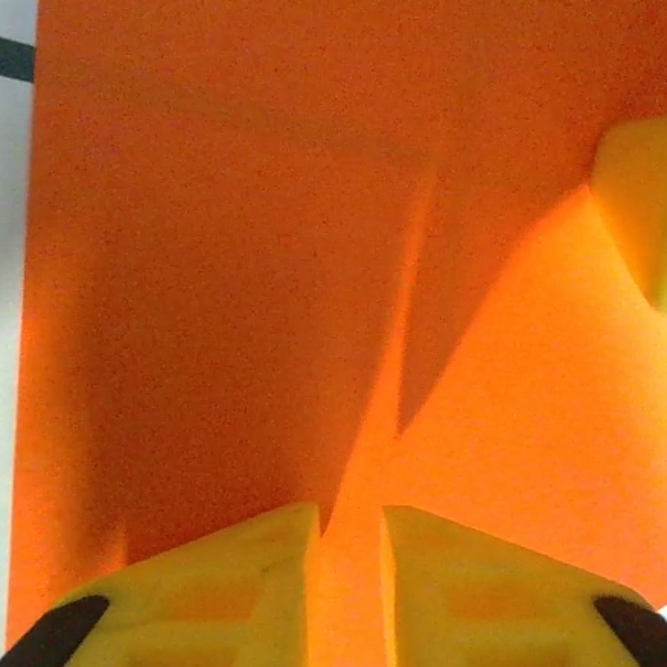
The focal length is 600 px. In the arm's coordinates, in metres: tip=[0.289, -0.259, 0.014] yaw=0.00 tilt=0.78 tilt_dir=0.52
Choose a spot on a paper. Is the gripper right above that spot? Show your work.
Paper: pixel (235, 174)
Where the gripper would land: (320, 519)
Error right in the image ≈ -0.016 m
Error up in the image ≈ 0.055 m
Image right, in the arm's axes = (cos(yaw), sin(yaw)) = (cos(0.00), sin(0.00)) = (1.000, 0.000)
Image up, in the arm's axes = (-sin(yaw), cos(yaw)) = (0.000, 1.000)
Move = error right * image right + error up * image up = -0.016 * (1.000, 0.000) + 0.055 * (0.000, 1.000) = (-0.016, 0.055) m
Target = tip + move = (0.289, -0.259) + (-0.016, 0.055) = (0.273, -0.204) m
Distance to move = sqrt((-0.016)^2 + 0.055^2) = 0.057 m
Lined up (within 0.02 m)? 0.057 >= 0.02, so no
